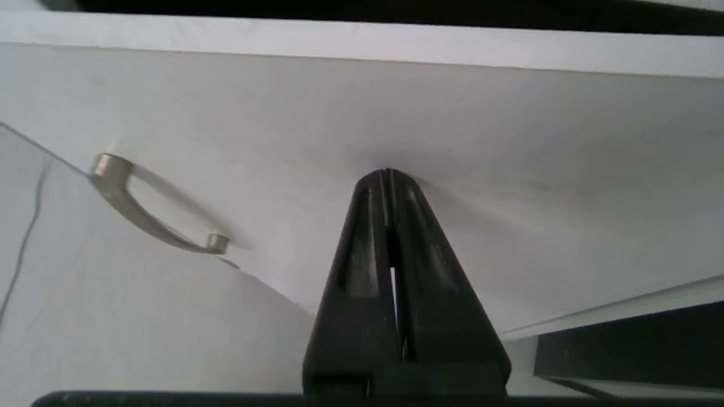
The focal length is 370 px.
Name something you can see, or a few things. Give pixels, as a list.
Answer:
- metal handle [140, 216]

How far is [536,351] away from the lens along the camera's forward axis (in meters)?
0.824
